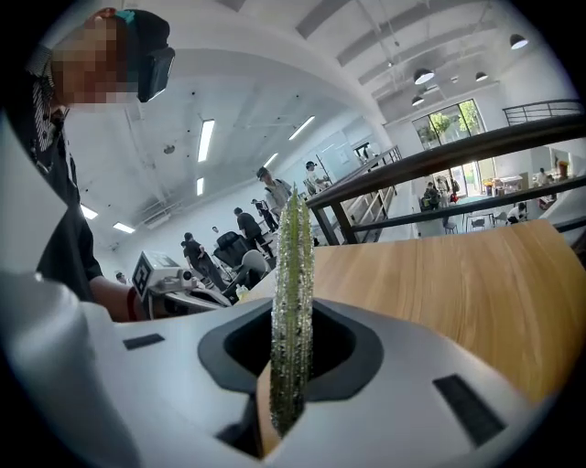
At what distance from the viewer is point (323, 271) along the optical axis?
1.926 ft

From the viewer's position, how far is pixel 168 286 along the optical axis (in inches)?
6.63

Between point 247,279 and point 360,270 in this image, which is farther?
point 247,279

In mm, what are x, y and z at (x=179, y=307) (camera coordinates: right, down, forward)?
(-158, 108, 143)

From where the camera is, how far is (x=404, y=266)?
364 millimetres

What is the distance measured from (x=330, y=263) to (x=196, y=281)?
20.80 inches

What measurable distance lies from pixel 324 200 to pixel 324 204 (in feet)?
0.09

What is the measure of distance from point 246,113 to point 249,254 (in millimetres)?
4803

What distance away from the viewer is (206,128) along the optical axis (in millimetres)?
2396

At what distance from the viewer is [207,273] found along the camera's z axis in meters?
3.02

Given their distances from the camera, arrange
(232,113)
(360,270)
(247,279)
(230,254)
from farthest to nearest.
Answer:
1. (232,113)
2. (230,254)
3. (247,279)
4. (360,270)

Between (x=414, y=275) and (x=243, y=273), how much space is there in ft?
5.05

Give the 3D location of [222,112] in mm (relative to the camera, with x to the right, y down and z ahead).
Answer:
(-2180, -3573, 3190)

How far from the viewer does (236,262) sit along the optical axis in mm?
2000

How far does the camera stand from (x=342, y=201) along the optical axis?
0.72m

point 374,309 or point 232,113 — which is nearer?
point 374,309

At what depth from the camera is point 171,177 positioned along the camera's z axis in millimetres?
4291

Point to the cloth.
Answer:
[294, 293]
